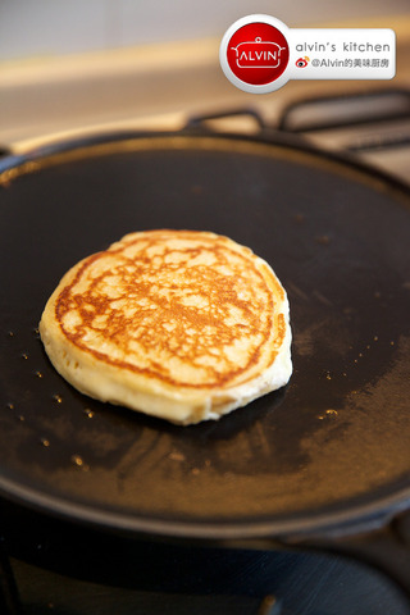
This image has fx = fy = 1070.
- the pancake located at x=171, y=324 grip opening: 10 centimeters
- distance from camera to the pancake located at x=171, y=324: 45 centimeters
